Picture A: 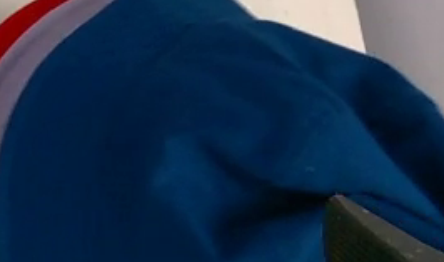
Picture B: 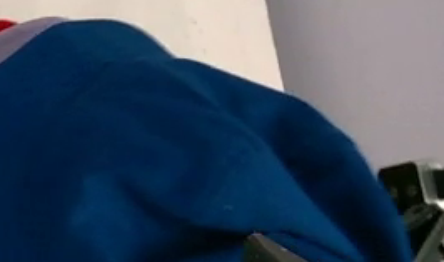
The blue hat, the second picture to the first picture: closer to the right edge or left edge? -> right edge
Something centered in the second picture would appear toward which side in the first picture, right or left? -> right
